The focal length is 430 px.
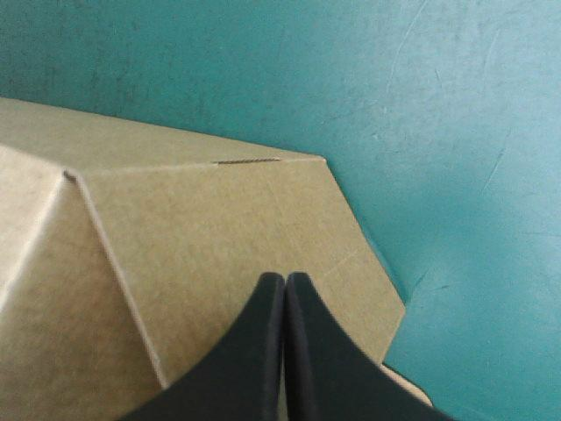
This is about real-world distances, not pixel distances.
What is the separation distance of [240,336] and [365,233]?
0.190 meters

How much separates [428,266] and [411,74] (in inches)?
4.38

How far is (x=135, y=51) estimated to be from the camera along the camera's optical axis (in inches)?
12.53

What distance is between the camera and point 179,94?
12.13 inches

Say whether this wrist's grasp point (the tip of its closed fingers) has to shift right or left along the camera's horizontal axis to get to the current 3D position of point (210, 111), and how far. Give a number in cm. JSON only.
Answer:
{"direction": "left", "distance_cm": 4.9}

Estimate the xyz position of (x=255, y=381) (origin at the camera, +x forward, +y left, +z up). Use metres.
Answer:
(0.069, 0.004, -0.031)

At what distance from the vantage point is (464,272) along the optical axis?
24.6cm

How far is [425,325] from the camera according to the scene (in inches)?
10.10

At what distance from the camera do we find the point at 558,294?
22.9cm

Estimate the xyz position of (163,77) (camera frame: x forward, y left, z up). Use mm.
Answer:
(312, 83, 81)

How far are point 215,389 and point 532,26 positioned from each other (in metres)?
0.239

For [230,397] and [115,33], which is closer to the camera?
[230,397]

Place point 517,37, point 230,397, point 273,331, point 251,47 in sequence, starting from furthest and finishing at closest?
point 251,47 → point 517,37 → point 273,331 → point 230,397

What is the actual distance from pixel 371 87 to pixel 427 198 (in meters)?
0.073

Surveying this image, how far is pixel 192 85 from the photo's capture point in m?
0.304

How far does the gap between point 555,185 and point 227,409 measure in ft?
0.739

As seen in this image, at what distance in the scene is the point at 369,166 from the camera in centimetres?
26.2

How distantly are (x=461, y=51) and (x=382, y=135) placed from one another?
61 millimetres

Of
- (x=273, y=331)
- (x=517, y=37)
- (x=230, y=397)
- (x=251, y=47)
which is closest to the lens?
(x=230, y=397)

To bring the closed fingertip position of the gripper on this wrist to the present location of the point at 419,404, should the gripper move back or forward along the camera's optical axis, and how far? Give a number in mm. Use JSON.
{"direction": "back", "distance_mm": 59}

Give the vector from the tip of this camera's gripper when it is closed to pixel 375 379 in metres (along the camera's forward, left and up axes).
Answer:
(-0.051, -0.014, 0.001)

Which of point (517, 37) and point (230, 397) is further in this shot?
point (517, 37)

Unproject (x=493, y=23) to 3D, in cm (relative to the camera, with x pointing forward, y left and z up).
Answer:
(23.0, -11.3, 8.8)

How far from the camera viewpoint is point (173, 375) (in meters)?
0.101

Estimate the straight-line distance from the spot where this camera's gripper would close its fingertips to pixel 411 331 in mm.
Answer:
167

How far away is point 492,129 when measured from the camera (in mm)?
235
